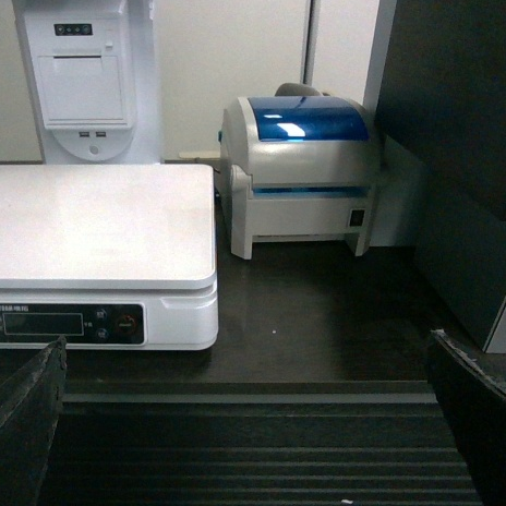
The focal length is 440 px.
1. Looking down from my wrist, is the blue-topped label printer at (299, 156) off to my left?
No
